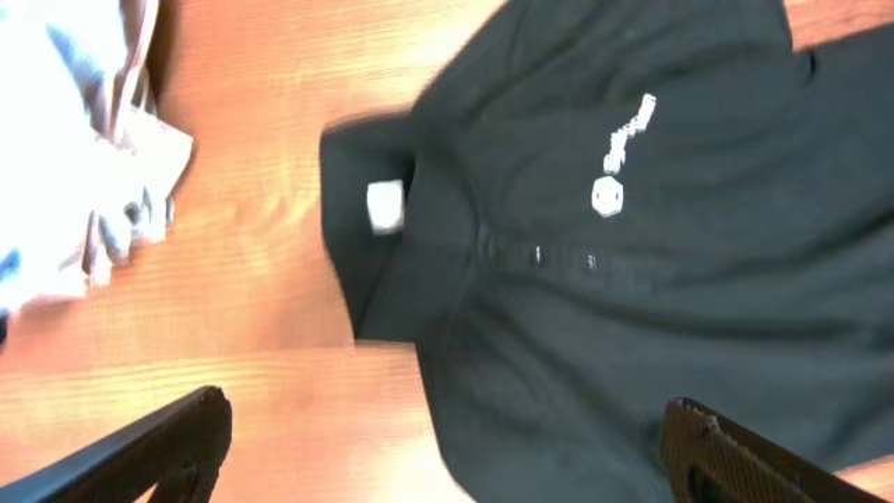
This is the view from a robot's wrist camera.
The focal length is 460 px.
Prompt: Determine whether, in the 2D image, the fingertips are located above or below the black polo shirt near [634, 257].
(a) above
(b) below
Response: b

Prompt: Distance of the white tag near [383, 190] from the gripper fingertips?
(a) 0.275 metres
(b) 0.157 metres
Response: a

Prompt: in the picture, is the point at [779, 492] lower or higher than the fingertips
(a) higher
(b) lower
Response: b

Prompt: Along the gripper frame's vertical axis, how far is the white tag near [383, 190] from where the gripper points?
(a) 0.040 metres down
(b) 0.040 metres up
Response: a

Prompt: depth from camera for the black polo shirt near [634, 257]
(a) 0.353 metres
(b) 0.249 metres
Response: a

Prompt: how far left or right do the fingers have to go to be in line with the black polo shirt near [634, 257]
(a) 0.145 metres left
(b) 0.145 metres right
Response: b

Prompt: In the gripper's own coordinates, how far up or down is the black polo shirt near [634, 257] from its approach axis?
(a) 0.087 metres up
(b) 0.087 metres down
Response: b

